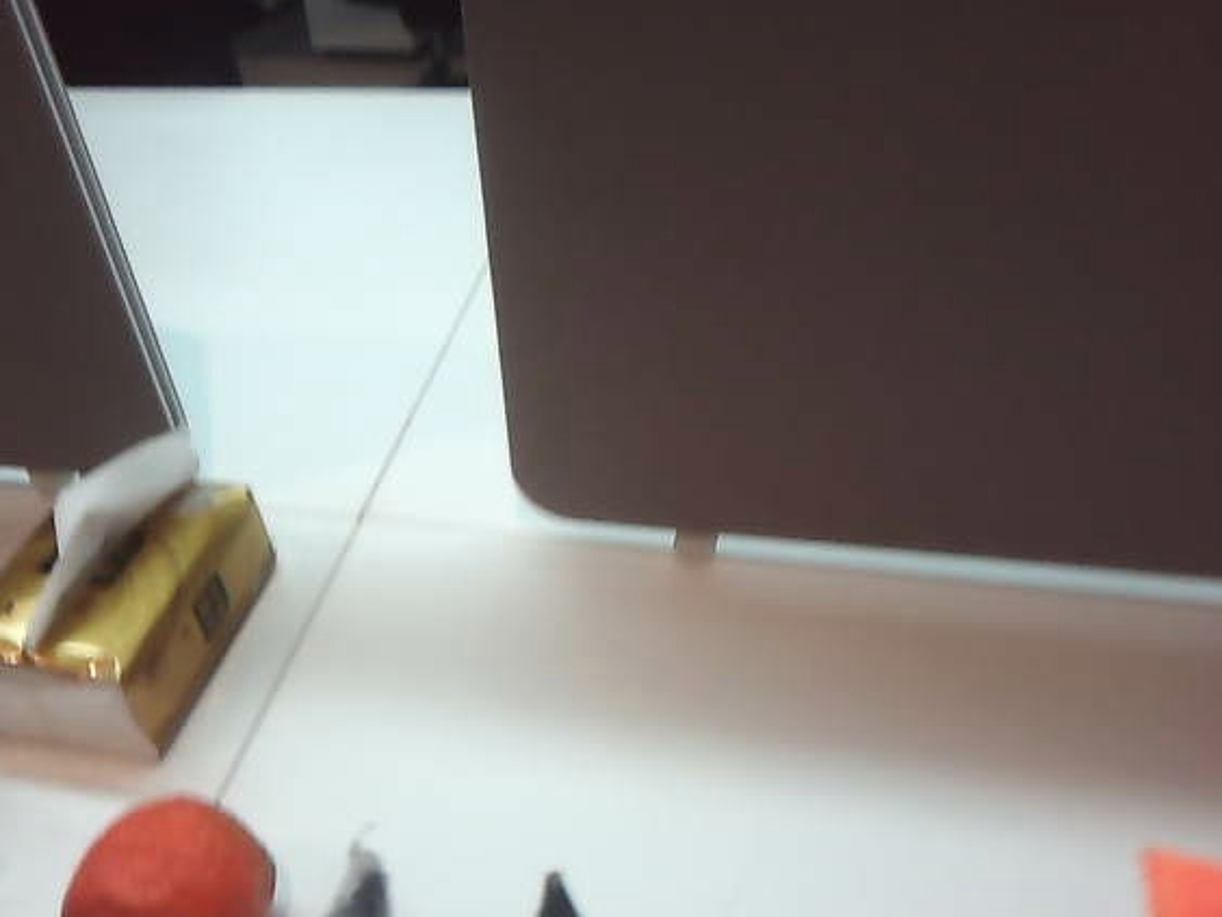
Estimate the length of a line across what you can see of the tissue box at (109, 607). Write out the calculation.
Physical size ≈ 13.5 cm
Endpoints: (31, 739), (177, 495)
Size in the image = √((177 − 31)² + (739 − 495)²) = 284 px
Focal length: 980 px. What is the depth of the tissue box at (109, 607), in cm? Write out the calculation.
Distance from the camera = focal length × physical size ÷ size in the image = 980 × 13.5 ÷ 284 = 46.6 cm
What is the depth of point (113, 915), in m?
0.34
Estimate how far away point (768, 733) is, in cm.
45.9
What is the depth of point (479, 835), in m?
0.43
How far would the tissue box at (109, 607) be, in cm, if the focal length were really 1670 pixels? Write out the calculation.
Distance from the camera = focal length × physical size ÷ size in the image = 1670 × 13.5 ÷ 284 = 79.4 cm
